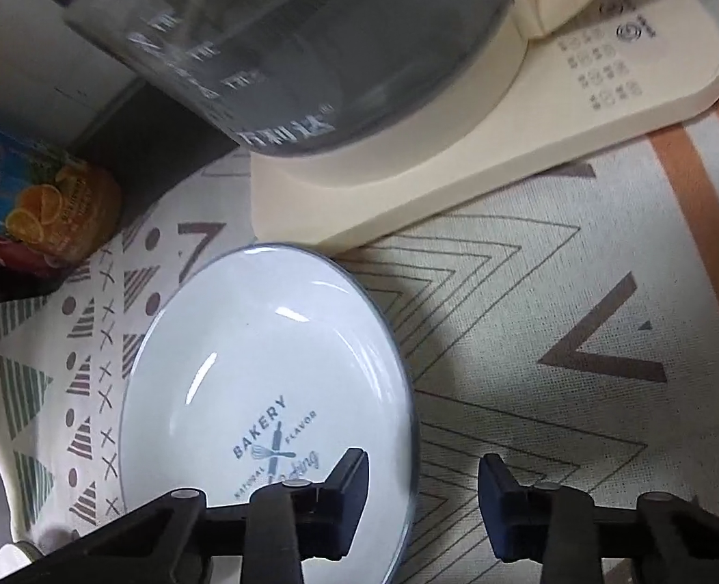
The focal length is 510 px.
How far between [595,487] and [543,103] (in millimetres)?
137

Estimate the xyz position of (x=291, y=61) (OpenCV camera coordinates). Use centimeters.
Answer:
(-2.1, -6.6, 13.6)

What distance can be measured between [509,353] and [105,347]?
0.910ft

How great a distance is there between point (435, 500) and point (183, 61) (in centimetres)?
17.0

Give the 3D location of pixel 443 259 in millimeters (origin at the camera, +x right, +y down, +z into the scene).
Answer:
(33, -13, 199)

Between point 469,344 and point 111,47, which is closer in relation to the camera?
point 111,47

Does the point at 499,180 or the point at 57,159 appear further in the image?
the point at 57,159

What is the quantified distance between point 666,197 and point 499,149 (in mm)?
64

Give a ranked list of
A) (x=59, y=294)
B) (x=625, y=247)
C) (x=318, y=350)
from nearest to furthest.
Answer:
1. (x=625, y=247)
2. (x=318, y=350)
3. (x=59, y=294)

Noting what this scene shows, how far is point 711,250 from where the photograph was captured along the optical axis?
0.475 ft

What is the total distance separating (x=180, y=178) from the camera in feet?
1.04

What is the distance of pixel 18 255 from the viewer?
0.37 metres

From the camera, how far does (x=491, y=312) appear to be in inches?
7.17

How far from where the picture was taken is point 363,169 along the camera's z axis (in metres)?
0.19

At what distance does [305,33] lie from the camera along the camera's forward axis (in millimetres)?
128

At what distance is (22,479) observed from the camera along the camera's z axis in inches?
13.48

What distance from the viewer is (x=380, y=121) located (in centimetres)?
16.4

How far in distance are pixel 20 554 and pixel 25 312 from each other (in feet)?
0.67

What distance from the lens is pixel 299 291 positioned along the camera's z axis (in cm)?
20.8

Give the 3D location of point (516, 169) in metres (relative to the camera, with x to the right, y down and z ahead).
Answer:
(0.056, -0.046, 0.177)

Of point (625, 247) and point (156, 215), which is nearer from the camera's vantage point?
point (625, 247)

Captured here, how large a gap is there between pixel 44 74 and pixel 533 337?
37.5cm

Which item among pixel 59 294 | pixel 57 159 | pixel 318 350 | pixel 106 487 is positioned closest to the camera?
pixel 318 350
